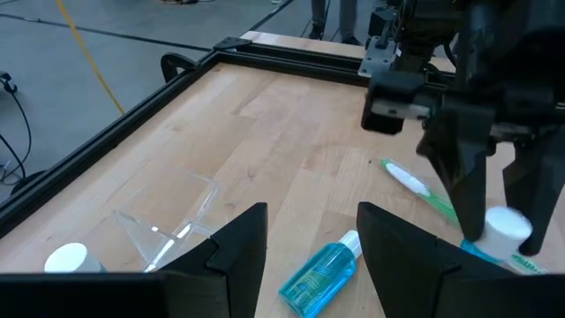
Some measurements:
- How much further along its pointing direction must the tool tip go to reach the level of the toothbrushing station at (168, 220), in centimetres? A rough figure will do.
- 17 cm forward.
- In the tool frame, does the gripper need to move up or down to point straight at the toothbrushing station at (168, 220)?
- To aim directly at the toothbrushing station at (168, 220), the end effector must shift, in its own frame, down.
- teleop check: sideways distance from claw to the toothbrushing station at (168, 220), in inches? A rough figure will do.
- For the toothbrushing station at (168, 220): 5 in to the left.
